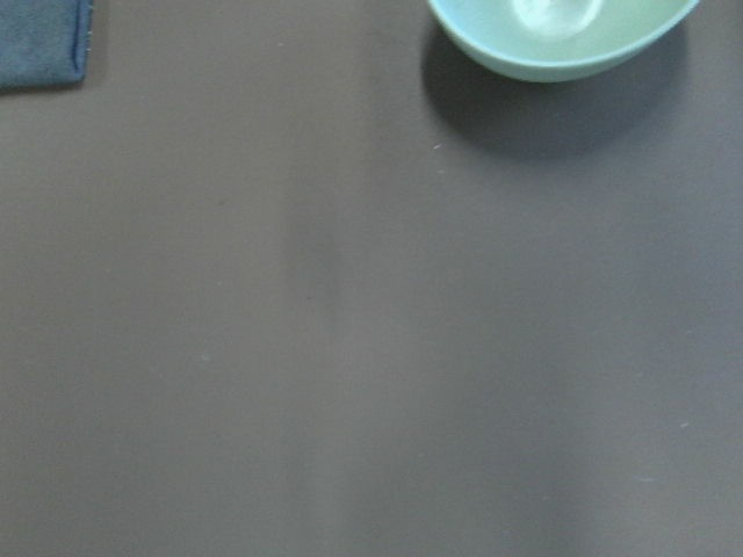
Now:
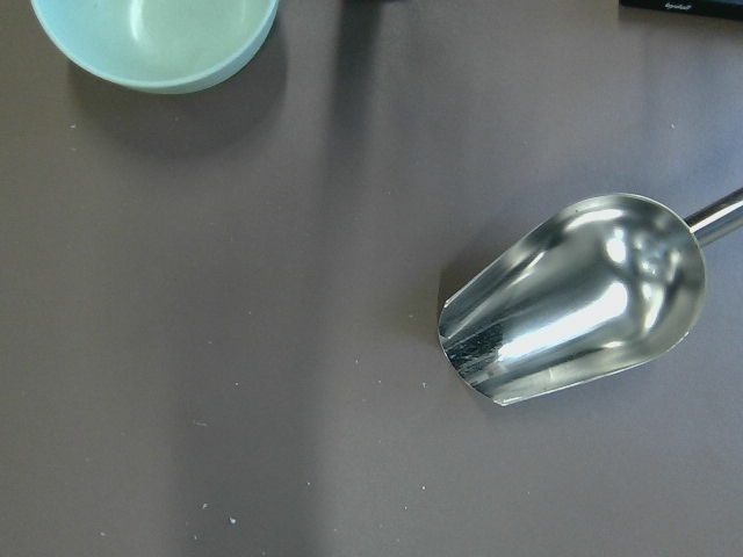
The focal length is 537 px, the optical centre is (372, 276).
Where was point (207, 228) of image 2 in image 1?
[616, 235]
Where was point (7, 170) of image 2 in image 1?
[372, 206]
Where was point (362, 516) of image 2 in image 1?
out of view
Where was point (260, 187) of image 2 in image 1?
[676, 176]
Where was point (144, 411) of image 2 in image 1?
[574, 466]
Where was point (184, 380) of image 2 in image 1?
[619, 424]
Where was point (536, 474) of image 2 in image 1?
out of view
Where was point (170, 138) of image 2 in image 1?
[551, 139]
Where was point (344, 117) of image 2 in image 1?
out of view
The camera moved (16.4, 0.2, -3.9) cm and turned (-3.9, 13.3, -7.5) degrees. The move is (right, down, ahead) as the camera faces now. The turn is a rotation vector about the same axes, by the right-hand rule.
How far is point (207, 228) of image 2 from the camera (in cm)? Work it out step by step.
Same point in image 1: (616, 235)
Lens distortion: small
With the camera's turn undone = (616, 235) rotated by (3.9, -13.3, 7.5) degrees = (484, 225)
Parallax in x = 484 - 207 = 277 px
Pixels from centre = 484 - 372 = 112 px
Depth = (focal length * move right - pixels from centre * move ahead) / parallax = (537 * 16.4 - 112 * (-3.9)) / 277 = (8806.8 - (-436.8)) / 277 = 9243.6 / 277 = 33.4 cm
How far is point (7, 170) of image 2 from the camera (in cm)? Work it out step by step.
Same point in image 1: (372, 206)
Lens distortion: small
With the camera's turn undone = (372, 206) rotated by (3.9, -13.3, 7.5) degrees = (257, 158)
Parallax in x = 257 - 7 = 250 px
Pixels from centre = 257 - 372 = -115 px
Depth = (focal length * move right - pixels from centre * move ahead) / parallax = (537 * 16.4 - (-115) * (-3.9)) / 250 = (8806.8 - 448.5) / 250 = 8358.3 / 250 = 33.4 cm
